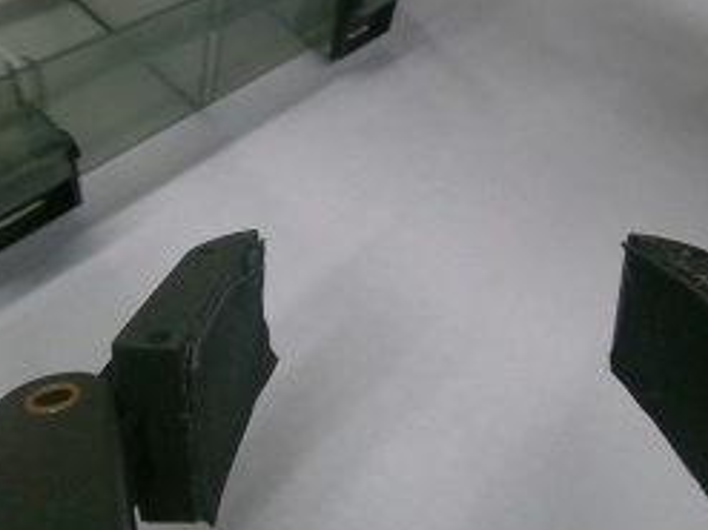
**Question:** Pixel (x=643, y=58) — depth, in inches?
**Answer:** 10 inches or so.

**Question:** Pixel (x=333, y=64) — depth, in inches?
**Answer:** 8 inches or so.

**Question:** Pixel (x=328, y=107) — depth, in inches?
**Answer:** 8 inches or so.

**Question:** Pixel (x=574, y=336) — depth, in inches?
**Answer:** 7 inches or so.

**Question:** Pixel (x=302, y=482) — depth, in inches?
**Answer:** 5 inches or so.

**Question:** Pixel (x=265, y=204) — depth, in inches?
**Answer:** 7 inches or so.

